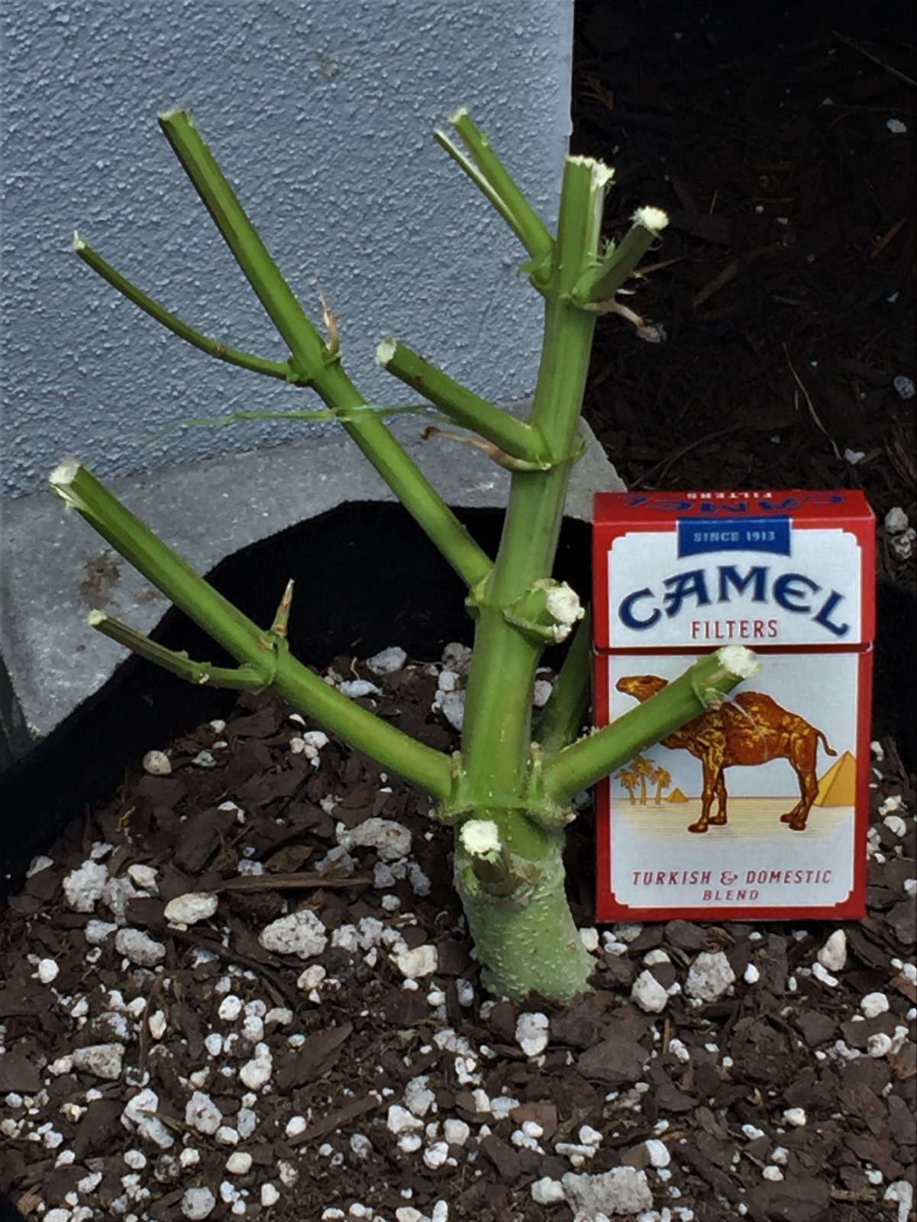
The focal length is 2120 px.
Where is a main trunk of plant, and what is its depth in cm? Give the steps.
Position in the image: (526, 925)
Edges: (482, 810), (555, 998)
Size in pixels = sqrt((555 - 482)^2 + (998 - 810)^2) = 202 px
True size ≈ 4.2 cm
Depth = focal length * true size / size in pixels = 2120 * 4.2 / 202 = 44.1 cm
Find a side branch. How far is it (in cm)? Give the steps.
Position in the image: (248, 634)
Edges: (50, 477), (447, 796)
Size in pixels = sqrt((447 - 50)^2 + (796 - 477)^2) = 509 px
True size ≈ 9.6 cm
Depth = focal length * true size / size in pixels = 2120 * 9.6 / 509 = 40.0 cm
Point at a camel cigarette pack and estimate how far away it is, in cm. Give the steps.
Position in the image: (770, 733)
Edges: (736, 495), (736, 917)
Size in pixels = 917 - 495 = 422 px
True size ≈ 8.8 cm
Depth = focal length * true size / size in pixels = 2120 * 8.8 / 422 = 44.2 cm
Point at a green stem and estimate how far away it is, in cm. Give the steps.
Position in the image: (531, 514)
Edges: (482, 803), (589, 162)
Size in pixels = sqrt((589 - 482)^2 + (803 - 162)^2) = 650 px
True size ≈ 12.5 cm
Depth = focal length * true size / size in pixels = 2120 * 12.5 / 650 = 40.8 cm
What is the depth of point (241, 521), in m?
0.53
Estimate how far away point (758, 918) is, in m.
0.47
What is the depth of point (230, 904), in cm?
47.8
